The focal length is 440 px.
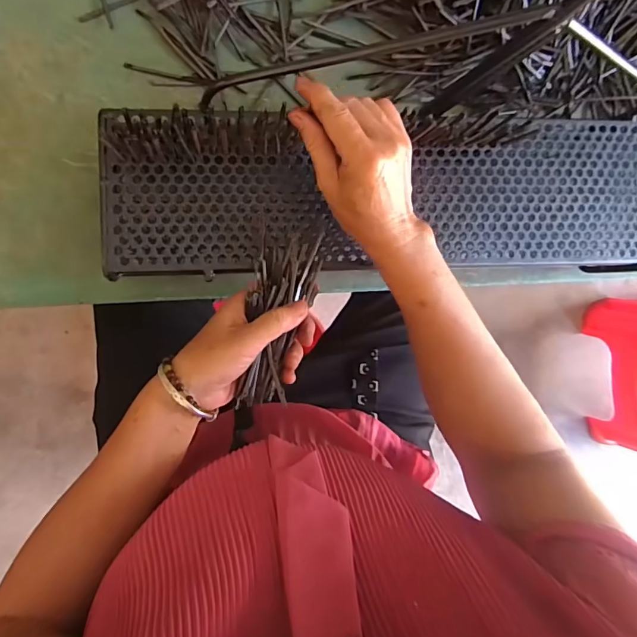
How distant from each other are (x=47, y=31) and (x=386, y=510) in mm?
532

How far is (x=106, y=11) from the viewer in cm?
39.6

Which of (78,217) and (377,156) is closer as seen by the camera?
(377,156)

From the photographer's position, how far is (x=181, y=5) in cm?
41.4

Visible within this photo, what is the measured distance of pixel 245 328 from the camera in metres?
0.339

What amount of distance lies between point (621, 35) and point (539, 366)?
99.6 cm

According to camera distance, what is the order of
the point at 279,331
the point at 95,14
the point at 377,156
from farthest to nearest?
the point at 95,14
the point at 279,331
the point at 377,156

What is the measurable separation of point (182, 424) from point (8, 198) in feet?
0.917

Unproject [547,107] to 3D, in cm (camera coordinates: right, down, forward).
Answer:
(26.2, -24.7, 52.7)

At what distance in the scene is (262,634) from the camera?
0.798ft

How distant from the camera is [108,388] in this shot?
0.529 meters

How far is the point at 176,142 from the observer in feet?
1.170

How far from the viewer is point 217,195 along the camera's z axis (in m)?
0.370

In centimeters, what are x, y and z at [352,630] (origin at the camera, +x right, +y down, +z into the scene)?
(1.6, 16.0, 24.8)

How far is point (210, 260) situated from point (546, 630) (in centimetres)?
31.4

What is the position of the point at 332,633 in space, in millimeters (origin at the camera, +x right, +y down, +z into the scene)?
(5, 161, 245)

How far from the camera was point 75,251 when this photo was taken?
0.417m

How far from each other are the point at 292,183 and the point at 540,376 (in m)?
1.219

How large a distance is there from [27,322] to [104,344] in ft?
1.764

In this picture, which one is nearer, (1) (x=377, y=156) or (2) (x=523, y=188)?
(1) (x=377, y=156)

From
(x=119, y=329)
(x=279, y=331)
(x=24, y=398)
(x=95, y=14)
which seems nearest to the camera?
(x=279, y=331)

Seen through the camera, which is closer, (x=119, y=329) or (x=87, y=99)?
(x=87, y=99)

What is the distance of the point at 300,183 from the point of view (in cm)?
38.6
